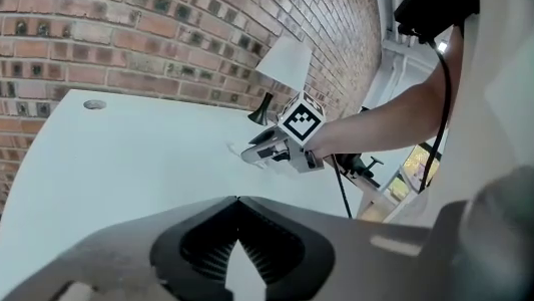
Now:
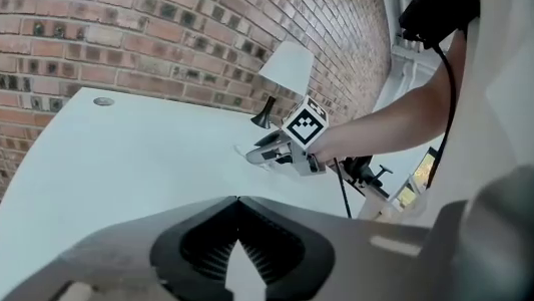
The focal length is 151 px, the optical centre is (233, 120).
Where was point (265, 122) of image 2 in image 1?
[263, 119]
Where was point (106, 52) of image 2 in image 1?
[95, 50]
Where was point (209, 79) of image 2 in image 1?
[205, 76]
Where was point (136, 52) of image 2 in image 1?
[128, 49]
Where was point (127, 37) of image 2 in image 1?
[118, 33]
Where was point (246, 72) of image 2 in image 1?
[243, 68]
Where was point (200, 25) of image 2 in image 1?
[196, 19]
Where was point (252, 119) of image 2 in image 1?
[250, 116]
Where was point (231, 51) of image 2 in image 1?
[228, 46]
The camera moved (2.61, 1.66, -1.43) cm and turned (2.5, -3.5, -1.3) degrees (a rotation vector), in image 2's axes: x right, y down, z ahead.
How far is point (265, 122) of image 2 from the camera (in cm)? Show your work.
Match in image 1: (263, 119)
Lens distortion: small
With the camera's turn undone = (263, 119) rotated by (-2.5, 3.5, 1.3) degrees = (273, 126)
Parallax in x = 273 - 265 = 8 px, too small to triangulate
Depth by eye: about 66.7 cm
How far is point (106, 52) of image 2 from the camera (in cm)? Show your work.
Match in image 1: (95, 50)
Lens distortion: too large to triangulate
Depth by eye: about 36.3 cm
